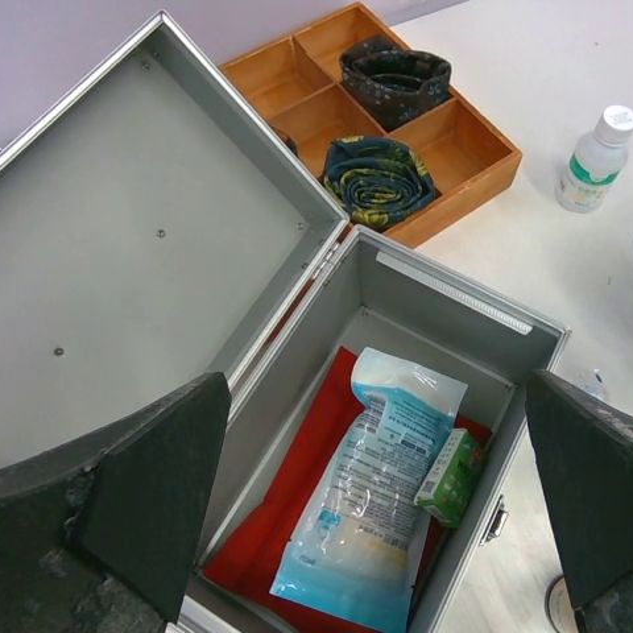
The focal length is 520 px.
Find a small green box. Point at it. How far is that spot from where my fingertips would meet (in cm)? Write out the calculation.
Where the fingertips would meet: at (374, 382), depth ~ 14.9 cm
Small green box: at (443, 495), depth ~ 33.8 cm
Ahead = object depth - fingertip depth = 33.8 - 14.9 = 18.9 cm
Right of the fingertips ~ 4.3 cm
Down from the fingertips ~ 9.9 cm
Total distance = sqrt(ahead**2 + right**2 + down**2) = sqrt(18.9**2 + 4.3**2 + 9.9**2) = 21.8 cm
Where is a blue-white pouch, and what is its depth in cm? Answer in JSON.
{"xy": [352, 554], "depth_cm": 32.0}
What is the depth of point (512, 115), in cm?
55.0
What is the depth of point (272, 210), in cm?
35.2
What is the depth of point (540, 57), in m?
0.587
